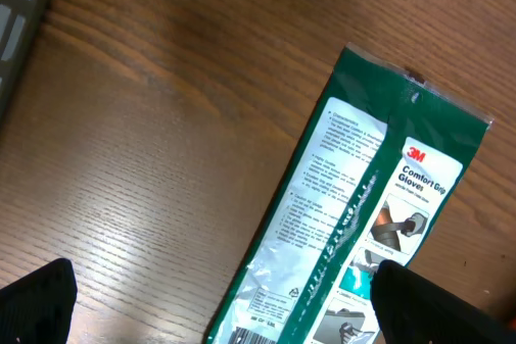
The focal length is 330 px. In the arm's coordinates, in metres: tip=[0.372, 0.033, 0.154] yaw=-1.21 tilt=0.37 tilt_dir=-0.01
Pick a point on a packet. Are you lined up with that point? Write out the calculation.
Packet: pixel (389, 141)
Spot straight below the gripper: (190, 181)
Offset right in the image ≈ 0.154 m
Offset up in the image ≈ 0.033 m
Image right, in the arm's axes = (cos(yaw), sin(yaw)) = (cos(-1.21), sin(-1.21)) = (0.353, -0.936)
Image up, in the arm's axes = (-sin(yaw), cos(yaw)) = (0.936, 0.353)
Move = offset right * image right + offset up * image up = 0.154 * (0.353, -0.936) + 0.033 * (0.936, 0.353) = (0.085, -0.132) m
Target = tip + move = (0.372, 0.033) + (0.085, -0.132) = (0.457, -0.099) m
Distance to move = sqrt(0.085^2 + (-0.132)^2) = 0.157 m
Lined up (within 0.02 m)? 0.157 >= 0.02, so no
